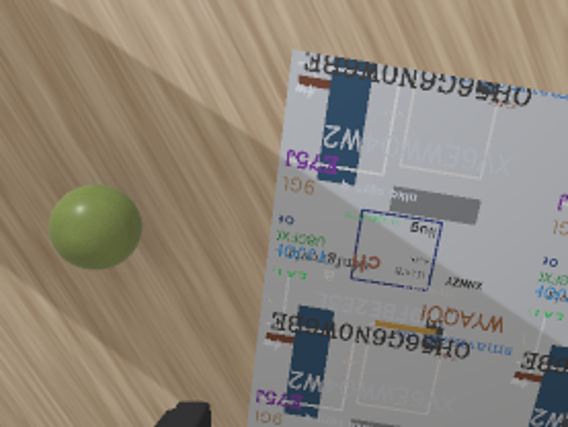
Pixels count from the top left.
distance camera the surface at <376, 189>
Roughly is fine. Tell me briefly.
The estimated depth of the surface at <376, 189> from the camera is 0.28 metres.

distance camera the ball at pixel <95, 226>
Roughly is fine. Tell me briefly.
The estimated depth of the ball at pixel <95, 226> from the camera is 0.27 metres.

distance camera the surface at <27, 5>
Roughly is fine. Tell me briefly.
The estimated depth of the surface at <27, 5> from the camera is 0.28 metres.

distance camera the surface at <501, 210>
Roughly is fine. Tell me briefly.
The estimated depth of the surface at <501, 210> from the camera is 0.27 metres.

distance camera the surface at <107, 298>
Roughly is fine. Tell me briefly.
The estimated depth of the surface at <107, 298> from the camera is 0.32 metres.

